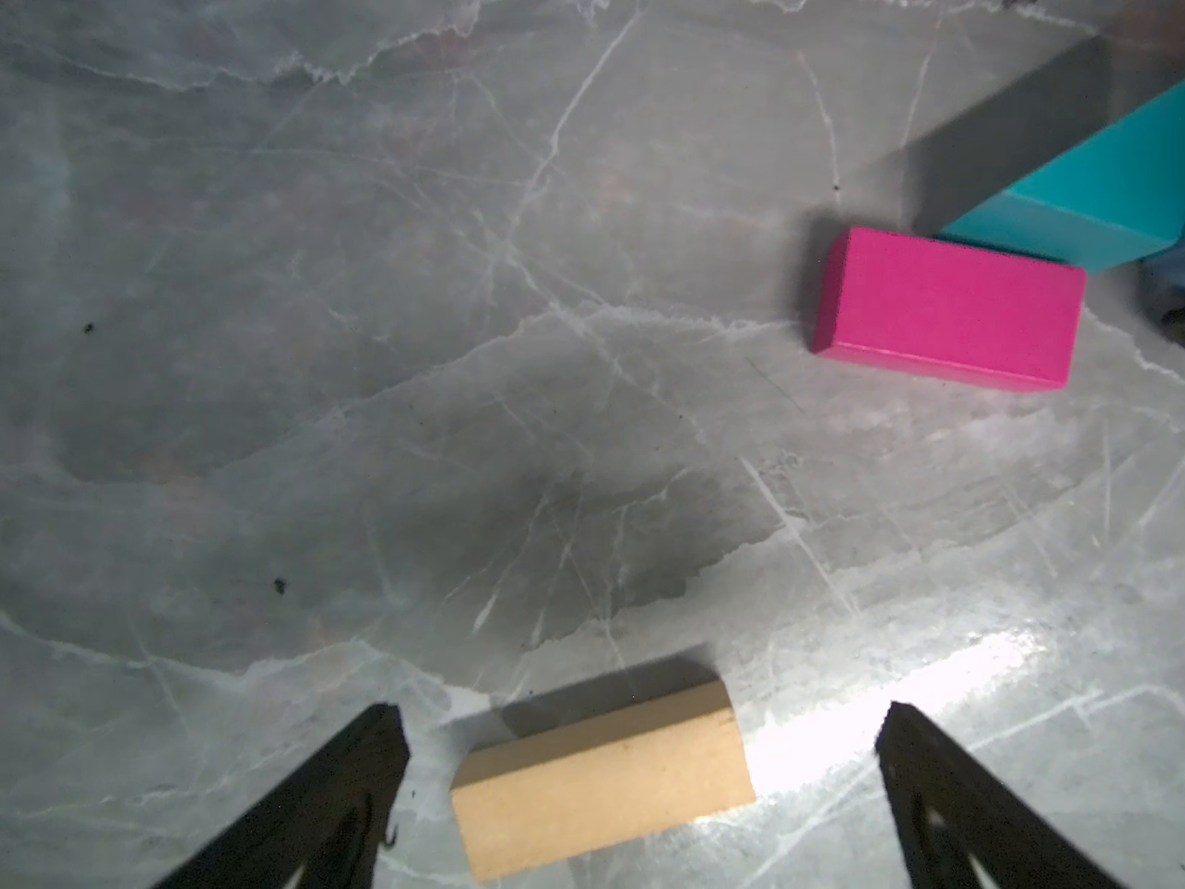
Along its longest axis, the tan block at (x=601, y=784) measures 7.6 cm.
